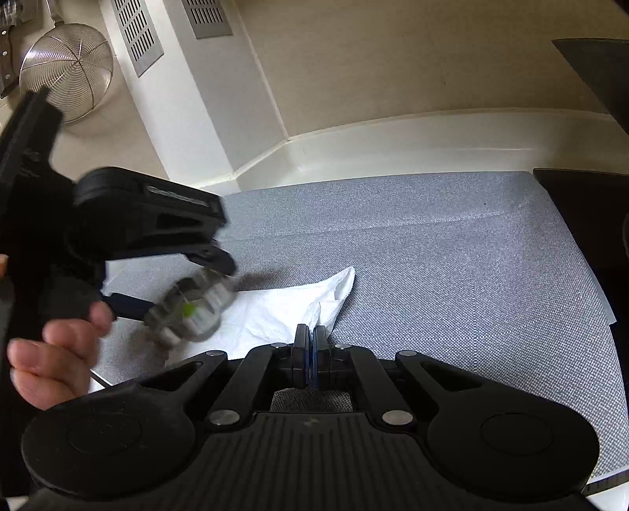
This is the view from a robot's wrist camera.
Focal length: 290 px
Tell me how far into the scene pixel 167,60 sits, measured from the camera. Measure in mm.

295 millimetres

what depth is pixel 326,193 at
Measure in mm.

306 millimetres

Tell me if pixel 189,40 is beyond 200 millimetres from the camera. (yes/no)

yes

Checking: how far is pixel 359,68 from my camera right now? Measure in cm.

34.5 centimetres

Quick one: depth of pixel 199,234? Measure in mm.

161 millimetres

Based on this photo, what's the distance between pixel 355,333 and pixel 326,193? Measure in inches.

7.3 inches

